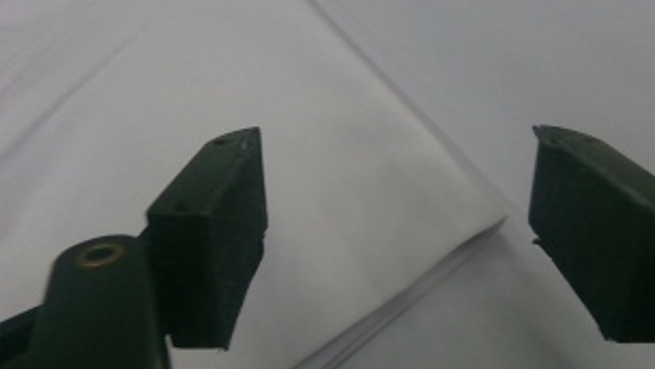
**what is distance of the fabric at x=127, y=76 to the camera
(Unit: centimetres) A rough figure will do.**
16

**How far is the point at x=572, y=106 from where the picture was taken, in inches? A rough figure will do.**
5

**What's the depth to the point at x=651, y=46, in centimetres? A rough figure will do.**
14

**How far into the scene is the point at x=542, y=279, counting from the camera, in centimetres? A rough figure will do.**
12

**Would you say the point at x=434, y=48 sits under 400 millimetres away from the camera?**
Yes.

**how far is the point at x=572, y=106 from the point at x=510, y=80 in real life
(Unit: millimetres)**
21

